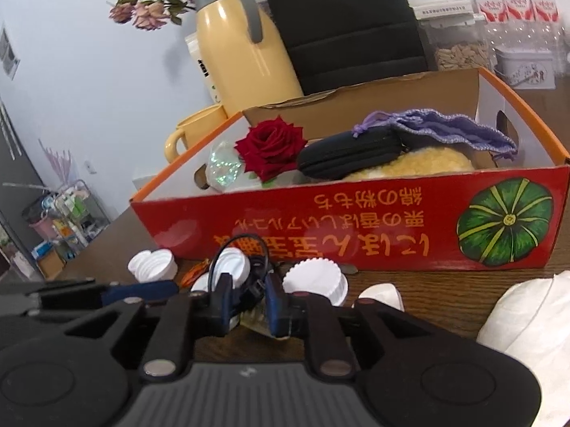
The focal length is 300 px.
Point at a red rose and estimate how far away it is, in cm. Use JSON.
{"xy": [271, 146], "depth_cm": 22.9}
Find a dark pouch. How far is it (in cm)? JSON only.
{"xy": [334, 157], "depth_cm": 18.3}
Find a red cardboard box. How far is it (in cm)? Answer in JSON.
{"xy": [493, 217], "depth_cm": 11.4}
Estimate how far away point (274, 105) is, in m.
0.39
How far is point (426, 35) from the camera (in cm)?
36.6
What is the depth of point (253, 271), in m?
0.20
